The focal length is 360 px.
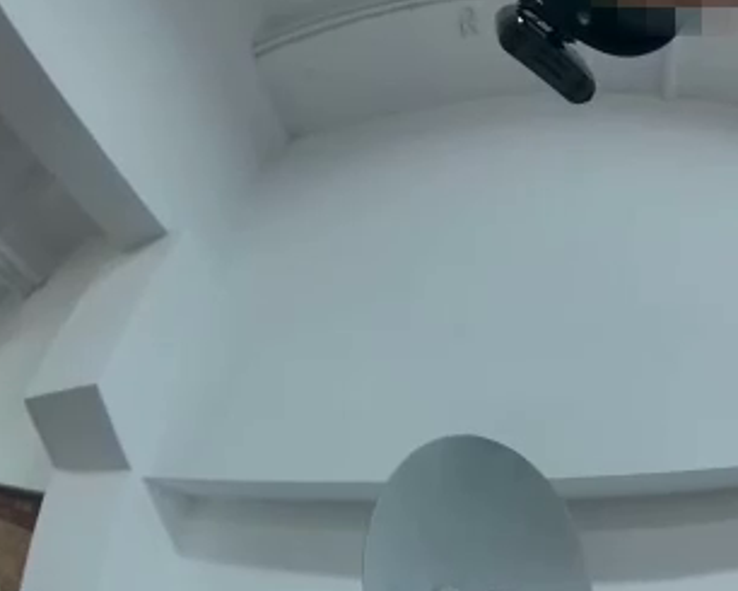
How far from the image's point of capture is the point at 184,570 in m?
0.649

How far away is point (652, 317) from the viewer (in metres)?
0.576

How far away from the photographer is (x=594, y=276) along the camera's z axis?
0.685 metres

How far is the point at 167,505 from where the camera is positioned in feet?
2.324

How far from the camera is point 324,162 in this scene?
58.10 inches

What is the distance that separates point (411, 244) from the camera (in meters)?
0.923

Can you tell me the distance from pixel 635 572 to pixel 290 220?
1274 millimetres

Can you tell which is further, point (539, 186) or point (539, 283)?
point (539, 186)

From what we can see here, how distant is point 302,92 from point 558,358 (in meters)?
1.637

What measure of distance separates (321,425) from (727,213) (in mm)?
1113

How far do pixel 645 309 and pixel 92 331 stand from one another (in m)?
1.235

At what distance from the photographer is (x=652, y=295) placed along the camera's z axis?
61.1 cm

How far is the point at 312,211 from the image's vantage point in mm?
1212

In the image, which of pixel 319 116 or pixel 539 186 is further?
pixel 319 116

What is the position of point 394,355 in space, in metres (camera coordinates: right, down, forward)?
(0.047, 0.113, 0.690)

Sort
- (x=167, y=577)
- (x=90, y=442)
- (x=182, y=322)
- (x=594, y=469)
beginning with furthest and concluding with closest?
(x=182, y=322) > (x=90, y=442) > (x=167, y=577) > (x=594, y=469)

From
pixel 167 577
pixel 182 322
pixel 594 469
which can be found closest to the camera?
pixel 594 469

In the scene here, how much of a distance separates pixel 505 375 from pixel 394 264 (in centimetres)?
40.2

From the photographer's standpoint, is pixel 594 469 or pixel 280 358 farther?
pixel 280 358

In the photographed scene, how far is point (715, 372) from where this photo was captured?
45.9cm

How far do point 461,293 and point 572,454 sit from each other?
0.399 metres

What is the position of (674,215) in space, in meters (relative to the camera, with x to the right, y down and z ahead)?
(0.728, -0.250, 0.757)

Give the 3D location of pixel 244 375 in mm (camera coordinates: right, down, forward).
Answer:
(-279, 165, 790)
